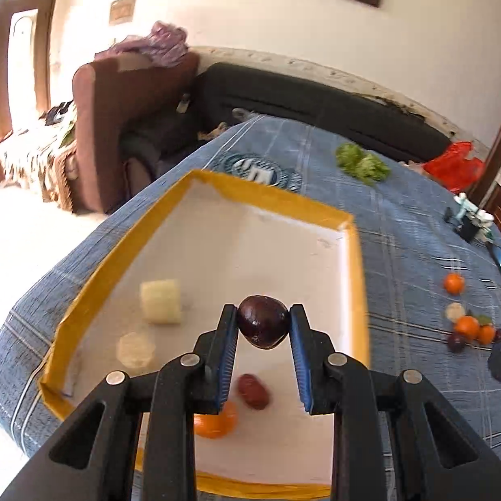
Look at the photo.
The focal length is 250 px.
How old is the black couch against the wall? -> I can't tell the couch's age from a photo.
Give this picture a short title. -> Gripper Holding a Dark Round Fruit
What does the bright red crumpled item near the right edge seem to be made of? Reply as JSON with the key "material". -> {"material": "thin plastic"}
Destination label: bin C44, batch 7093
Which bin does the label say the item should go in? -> The label says it should go in bin C44.
I'm about to grab the dark plum seen at (264, 321). How wide is it? Tell me briefly. -> Around 26 mm, I'd say.
